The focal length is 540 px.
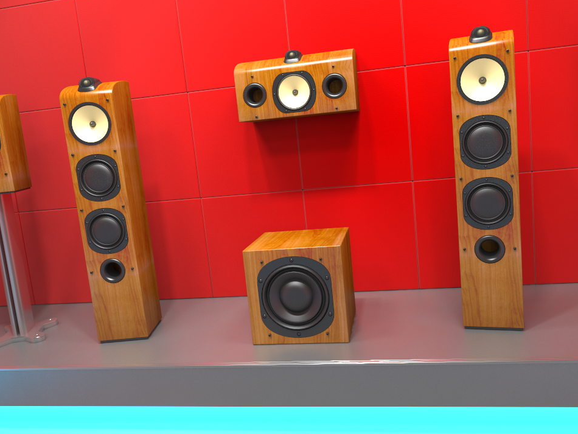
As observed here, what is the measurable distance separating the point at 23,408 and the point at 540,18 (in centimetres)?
267

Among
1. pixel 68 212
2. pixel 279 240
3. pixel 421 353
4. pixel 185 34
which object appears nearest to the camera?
pixel 421 353

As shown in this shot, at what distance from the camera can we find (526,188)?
2.31 m

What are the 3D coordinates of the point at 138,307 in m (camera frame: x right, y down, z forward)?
(-0.60, 0.36, 2.16)

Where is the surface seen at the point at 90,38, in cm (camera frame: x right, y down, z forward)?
(-94, -85, 258)

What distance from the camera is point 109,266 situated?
7.20 ft

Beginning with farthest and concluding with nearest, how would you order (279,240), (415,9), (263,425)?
(415,9) > (279,240) > (263,425)

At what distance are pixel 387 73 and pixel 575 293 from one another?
47.5 inches

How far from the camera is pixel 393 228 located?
8.04 feet

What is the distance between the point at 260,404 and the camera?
6.07 feet

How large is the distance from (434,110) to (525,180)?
0.49 m

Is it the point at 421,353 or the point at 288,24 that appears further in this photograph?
the point at 288,24

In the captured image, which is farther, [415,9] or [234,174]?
[234,174]

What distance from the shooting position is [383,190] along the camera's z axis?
7.98ft

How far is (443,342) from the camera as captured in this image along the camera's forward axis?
1860mm

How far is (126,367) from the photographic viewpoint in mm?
1924

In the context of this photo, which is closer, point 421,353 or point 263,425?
point 421,353

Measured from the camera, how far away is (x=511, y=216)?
1.83m

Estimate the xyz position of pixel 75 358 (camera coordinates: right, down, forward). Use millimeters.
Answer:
(-812, 540, 2056)

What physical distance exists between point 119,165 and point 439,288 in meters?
1.49

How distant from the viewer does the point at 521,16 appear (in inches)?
87.0

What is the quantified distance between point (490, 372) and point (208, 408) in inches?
41.5

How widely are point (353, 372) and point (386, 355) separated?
13 cm
